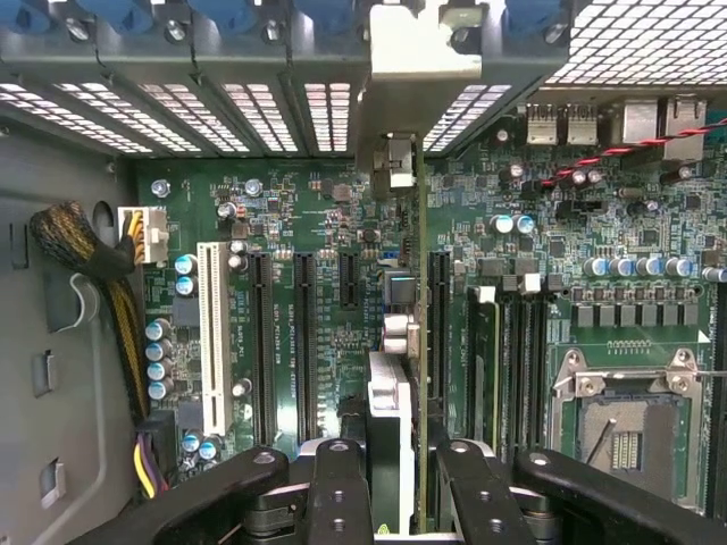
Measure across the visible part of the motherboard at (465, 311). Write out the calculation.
Real size ≈ 27.5 cm
Opposite edges: (144, 291), (715, 327)
Apparent size = sqrt((715 - 144)^2 + (327 - 291)^2) = 572 px
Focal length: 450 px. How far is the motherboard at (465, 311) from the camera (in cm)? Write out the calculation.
Depth = focal length * real size / apparent size = 450 * 27.5 / 572 = 21.6 cm
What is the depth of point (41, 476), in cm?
14.7
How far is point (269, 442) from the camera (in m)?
0.210
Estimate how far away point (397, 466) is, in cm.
12.1
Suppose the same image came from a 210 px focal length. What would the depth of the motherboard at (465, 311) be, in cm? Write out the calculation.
Depth = focal length * real size / apparent size = 210 * 27.5 / 572 = 10.1 cm
